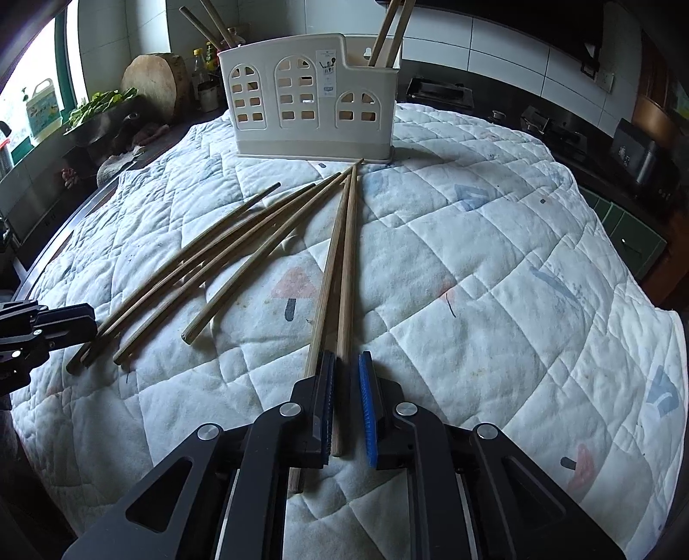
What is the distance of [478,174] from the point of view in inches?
10.06

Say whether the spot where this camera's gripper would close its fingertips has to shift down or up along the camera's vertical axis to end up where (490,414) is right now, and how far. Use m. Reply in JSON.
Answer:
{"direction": "down", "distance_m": 0.024}

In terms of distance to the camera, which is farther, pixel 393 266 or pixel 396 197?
pixel 396 197

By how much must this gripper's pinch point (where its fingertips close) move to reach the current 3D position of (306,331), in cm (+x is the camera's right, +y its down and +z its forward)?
(-2.0, -1.7, 0.8)

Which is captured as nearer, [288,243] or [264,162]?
[288,243]

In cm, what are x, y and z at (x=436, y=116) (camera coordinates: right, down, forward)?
(17.7, -33.4, 40.0)

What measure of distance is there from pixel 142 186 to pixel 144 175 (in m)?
0.027

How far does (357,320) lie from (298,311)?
33 millimetres

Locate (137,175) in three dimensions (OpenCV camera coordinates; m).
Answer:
(-0.310, -0.178, 0.280)

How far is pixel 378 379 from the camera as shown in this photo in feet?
0.331

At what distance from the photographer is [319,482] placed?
0.303 feet

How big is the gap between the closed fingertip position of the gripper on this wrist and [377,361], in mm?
16

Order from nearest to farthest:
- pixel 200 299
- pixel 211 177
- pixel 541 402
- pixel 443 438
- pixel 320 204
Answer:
pixel 443 438 < pixel 541 402 < pixel 200 299 < pixel 320 204 < pixel 211 177

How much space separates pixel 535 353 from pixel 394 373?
9.0cm

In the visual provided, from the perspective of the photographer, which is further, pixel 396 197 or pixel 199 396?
pixel 396 197

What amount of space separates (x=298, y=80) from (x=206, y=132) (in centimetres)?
31.0

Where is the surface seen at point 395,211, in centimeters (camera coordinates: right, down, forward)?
(4.2, -6.5, 20.3)

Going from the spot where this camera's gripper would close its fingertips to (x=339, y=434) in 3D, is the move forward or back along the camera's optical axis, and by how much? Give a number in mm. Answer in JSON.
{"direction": "back", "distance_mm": 23}

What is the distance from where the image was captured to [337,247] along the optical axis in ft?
0.563

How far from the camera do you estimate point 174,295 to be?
0.146m

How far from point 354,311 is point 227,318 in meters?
0.072

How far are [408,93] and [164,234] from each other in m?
0.773

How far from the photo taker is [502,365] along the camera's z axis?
123 millimetres

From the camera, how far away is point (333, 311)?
0.144 metres

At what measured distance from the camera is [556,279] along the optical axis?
159 mm

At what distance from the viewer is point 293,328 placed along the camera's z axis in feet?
0.453

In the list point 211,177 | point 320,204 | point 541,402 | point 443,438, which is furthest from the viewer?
point 211,177
